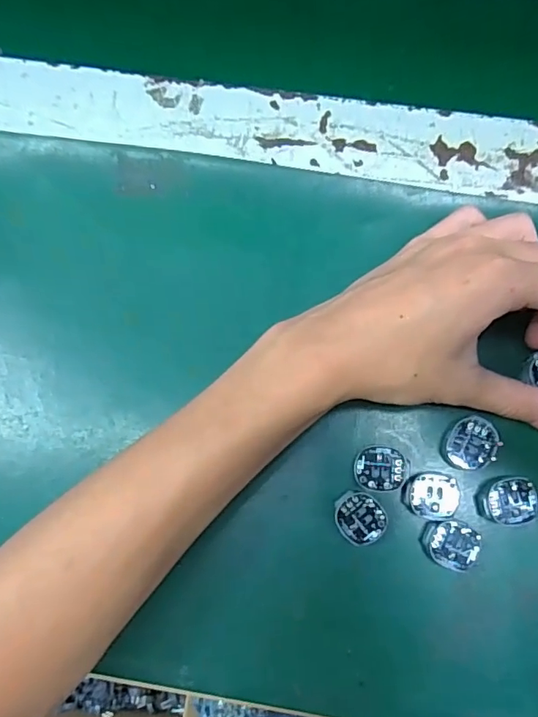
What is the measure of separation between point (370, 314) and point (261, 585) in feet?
0.501

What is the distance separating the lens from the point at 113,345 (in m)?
0.303

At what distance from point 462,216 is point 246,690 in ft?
0.904

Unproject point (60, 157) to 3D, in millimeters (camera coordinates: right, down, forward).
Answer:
(-116, -110, 326)

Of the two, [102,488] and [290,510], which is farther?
[290,510]

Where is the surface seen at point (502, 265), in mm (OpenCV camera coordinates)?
(104, -38, 219)

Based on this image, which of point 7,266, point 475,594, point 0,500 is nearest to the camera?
point 475,594

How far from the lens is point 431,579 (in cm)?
24.1

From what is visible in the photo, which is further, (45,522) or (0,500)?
(0,500)

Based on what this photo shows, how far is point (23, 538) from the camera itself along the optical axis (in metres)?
0.229

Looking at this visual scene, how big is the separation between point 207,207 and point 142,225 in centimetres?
3.9

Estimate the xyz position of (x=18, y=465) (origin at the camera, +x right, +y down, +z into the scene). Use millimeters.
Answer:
(-137, 64, 291)

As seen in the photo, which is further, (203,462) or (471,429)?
(471,429)

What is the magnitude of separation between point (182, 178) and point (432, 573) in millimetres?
257

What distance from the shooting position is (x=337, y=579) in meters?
0.248

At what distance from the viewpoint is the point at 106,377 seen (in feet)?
0.976

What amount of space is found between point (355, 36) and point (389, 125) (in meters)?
0.114

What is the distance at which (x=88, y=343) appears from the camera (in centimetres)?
30.5

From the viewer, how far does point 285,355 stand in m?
0.237

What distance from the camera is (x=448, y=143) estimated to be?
0.980 ft

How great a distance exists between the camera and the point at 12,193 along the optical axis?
1.080 feet

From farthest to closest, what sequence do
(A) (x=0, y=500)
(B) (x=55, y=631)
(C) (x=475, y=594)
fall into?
(A) (x=0, y=500)
(C) (x=475, y=594)
(B) (x=55, y=631)

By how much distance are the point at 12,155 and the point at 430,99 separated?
280mm
